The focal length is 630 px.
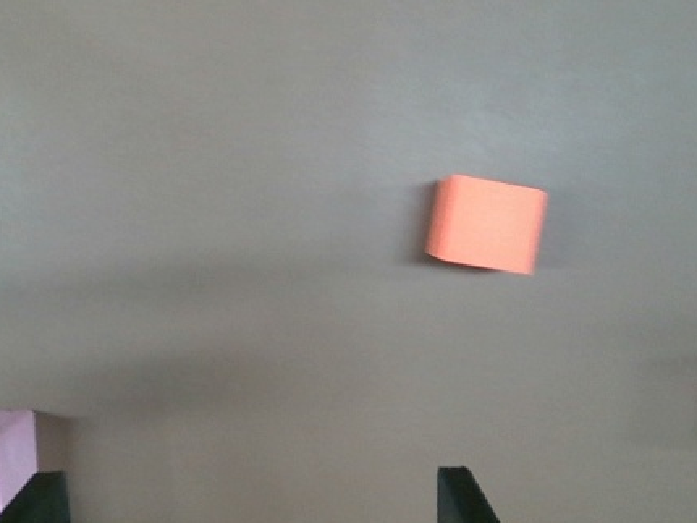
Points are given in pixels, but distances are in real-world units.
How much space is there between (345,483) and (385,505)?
37mm

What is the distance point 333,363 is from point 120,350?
173 millimetres

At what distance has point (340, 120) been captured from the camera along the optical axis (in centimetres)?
48.5

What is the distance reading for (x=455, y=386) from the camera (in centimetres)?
50.5

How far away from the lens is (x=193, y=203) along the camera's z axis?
1.596 feet

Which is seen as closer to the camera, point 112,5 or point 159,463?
point 112,5

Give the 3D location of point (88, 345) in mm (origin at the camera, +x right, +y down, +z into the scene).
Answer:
(-211, 68, 493)

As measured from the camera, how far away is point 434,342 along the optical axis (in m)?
0.50

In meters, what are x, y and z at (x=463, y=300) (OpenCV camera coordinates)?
(0.089, 0.030, 0.500)

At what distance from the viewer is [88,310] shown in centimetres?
49.0

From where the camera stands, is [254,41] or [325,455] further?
[325,455]

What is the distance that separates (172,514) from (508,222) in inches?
13.92

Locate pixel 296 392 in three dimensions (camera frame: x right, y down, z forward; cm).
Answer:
(-4.2, 10.5, 50.2)

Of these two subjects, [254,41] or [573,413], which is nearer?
[254,41]

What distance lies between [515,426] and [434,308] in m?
0.12

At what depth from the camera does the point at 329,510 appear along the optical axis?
0.51m

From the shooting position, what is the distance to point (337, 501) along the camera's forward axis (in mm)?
511

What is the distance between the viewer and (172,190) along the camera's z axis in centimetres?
48.5

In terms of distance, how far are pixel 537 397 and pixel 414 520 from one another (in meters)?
0.14

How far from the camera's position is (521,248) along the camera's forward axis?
439 mm

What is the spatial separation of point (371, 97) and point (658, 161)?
0.23 m
